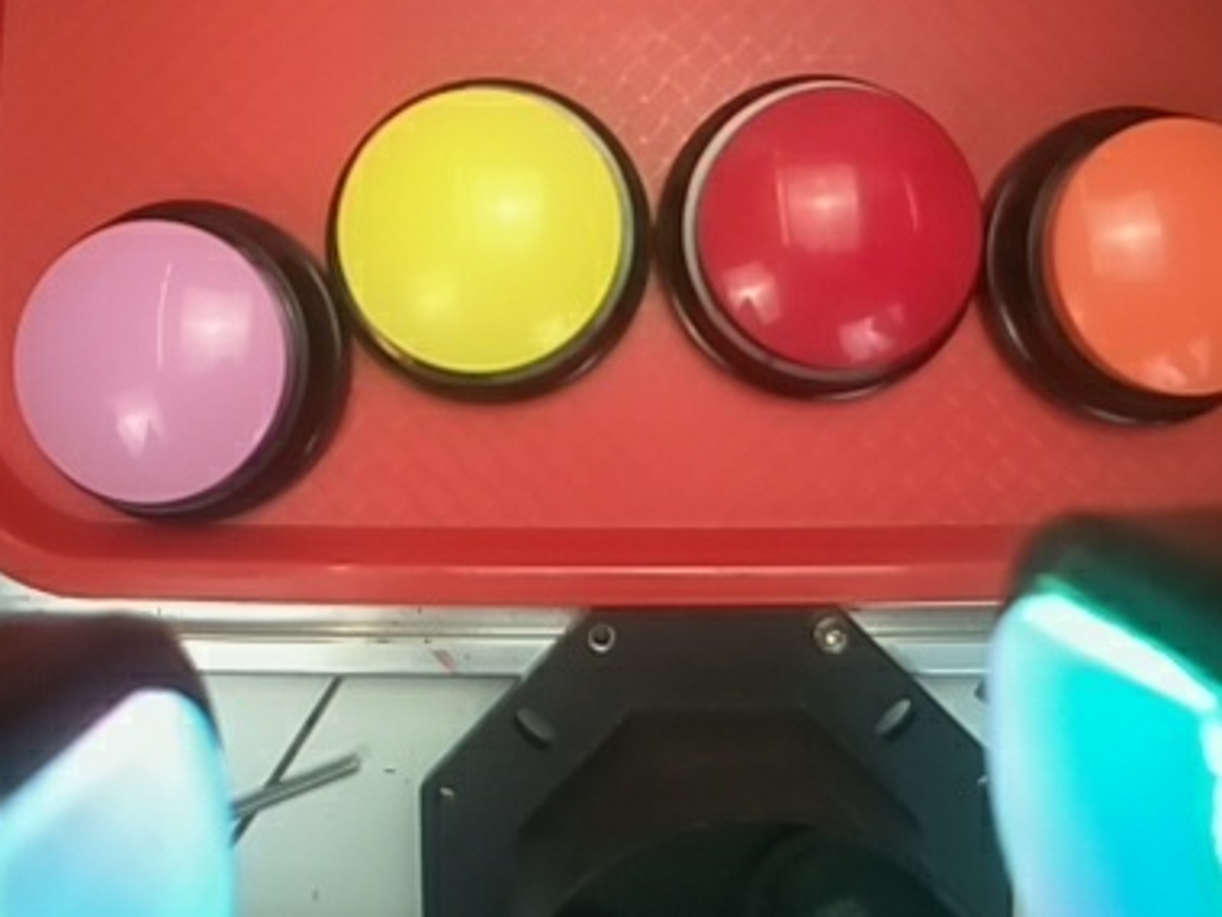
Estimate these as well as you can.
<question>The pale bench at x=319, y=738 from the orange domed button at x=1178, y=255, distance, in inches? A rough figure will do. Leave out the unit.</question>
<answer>10</answer>
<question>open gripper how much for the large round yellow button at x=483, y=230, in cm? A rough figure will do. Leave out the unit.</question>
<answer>8</answer>
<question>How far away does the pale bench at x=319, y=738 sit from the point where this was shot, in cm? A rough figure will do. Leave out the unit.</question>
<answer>29</answer>
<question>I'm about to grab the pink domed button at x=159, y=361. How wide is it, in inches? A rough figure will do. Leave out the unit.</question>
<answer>3</answer>
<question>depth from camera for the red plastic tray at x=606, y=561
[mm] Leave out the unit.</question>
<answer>280</answer>
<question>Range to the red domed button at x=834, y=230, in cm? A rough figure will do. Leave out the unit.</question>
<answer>26</answer>
